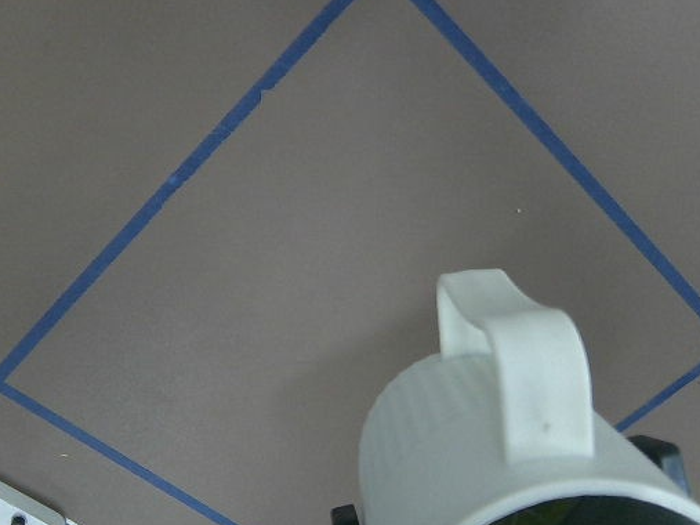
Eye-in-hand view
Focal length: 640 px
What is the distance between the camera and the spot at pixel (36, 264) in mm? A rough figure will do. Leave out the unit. 426
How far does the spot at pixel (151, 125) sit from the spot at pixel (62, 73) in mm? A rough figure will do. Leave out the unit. 58
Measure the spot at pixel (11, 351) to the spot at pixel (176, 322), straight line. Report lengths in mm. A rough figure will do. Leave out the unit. 121
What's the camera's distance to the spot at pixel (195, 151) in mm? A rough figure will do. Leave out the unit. 401
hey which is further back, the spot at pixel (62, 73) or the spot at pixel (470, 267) spot at pixel (470, 267)
